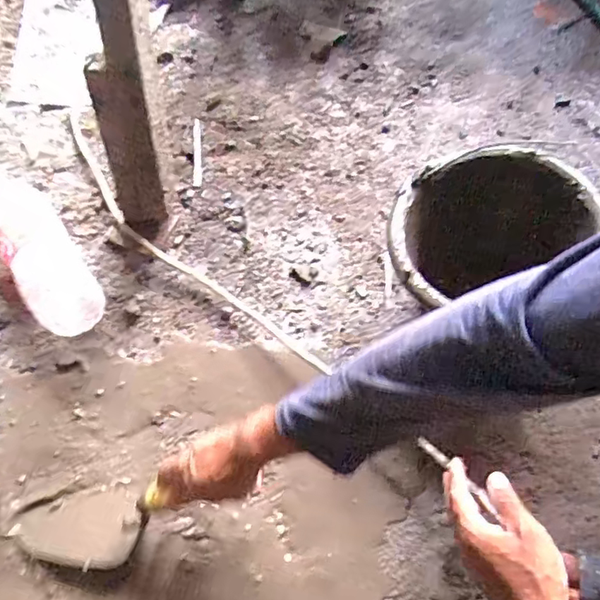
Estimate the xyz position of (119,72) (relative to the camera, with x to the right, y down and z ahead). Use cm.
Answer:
(-20.5, -25.9, 60.5)

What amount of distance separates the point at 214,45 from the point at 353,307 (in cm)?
61.6

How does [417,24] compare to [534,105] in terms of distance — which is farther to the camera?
[417,24]

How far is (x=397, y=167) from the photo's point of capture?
0.865m

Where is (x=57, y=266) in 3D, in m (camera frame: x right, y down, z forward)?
(-0.356, -0.050, 0.787)

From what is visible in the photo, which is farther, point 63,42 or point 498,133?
point 63,42

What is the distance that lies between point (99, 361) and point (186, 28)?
28.02 inches

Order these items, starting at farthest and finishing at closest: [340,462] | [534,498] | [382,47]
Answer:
[382,47], [534,498], [340,462]

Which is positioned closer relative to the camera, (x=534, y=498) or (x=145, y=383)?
(x=534, y=498)

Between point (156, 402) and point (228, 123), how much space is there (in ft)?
1.646

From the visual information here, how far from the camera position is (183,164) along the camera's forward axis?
889mm

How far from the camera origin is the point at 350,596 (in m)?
0.606

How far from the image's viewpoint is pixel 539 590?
1.465 feet

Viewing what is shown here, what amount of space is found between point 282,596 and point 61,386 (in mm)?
399

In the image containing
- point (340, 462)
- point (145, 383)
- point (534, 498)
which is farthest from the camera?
point (145, 383)

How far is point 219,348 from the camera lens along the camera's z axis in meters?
0.746

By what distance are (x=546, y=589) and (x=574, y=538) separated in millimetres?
194

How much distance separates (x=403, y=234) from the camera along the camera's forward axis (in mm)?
614

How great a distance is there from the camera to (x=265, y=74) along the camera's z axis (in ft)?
3.237

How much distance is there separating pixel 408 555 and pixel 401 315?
30.5 cm

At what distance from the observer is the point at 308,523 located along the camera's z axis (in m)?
0.645

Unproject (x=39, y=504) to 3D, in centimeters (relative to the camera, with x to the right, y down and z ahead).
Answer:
(-32.5, 25.5, 67.6)

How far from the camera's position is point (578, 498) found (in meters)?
0.628
